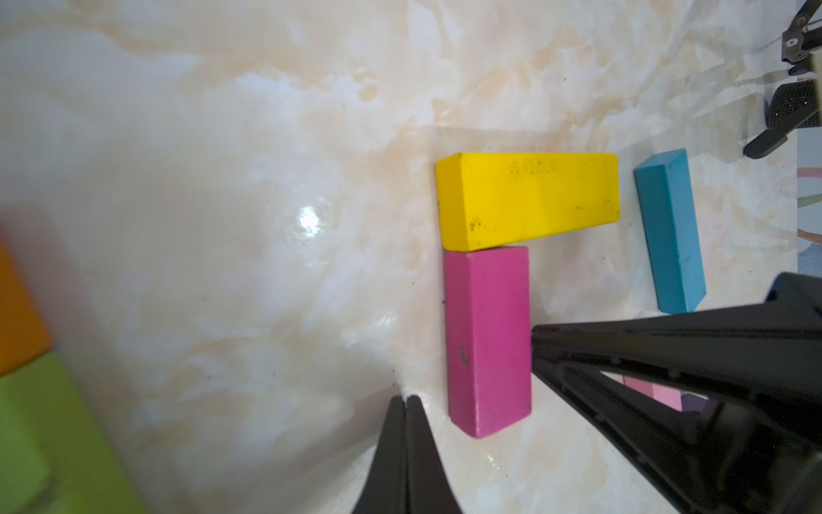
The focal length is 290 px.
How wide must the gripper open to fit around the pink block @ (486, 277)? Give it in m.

About 0.031 meters.

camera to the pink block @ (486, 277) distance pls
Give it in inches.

About 3.8 inches.

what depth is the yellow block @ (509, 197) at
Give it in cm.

About 9.8 centimeters.

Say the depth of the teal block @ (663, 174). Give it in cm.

About 15.4 centimeters.

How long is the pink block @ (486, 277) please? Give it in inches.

About 2.3 inches.

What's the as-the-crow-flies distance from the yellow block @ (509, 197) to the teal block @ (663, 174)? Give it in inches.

About 4.7 inches.

